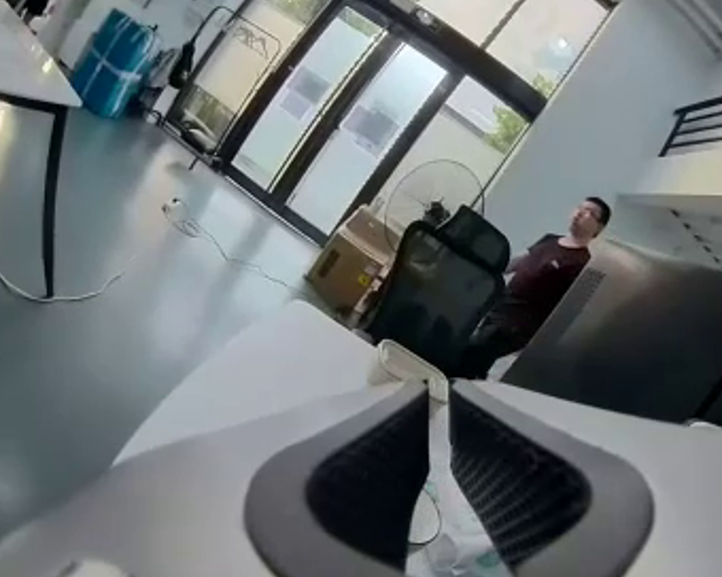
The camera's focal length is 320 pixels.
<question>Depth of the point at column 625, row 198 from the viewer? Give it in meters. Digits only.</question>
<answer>2.38</answer>
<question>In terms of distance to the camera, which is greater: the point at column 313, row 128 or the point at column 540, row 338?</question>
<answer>point at column 313, row 128</answer>
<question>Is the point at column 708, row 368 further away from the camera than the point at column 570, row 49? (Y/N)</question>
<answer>N</answer>
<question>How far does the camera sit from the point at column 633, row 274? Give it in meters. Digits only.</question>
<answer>0.40</answer>
